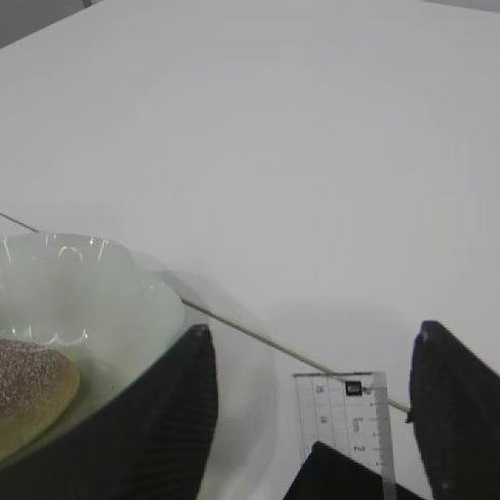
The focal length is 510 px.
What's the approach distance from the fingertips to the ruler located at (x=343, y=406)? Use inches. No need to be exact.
I'd say 1 in.
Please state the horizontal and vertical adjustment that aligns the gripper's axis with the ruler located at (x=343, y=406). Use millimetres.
It's 10 mm right and 43 mm down in the gripper's frame.
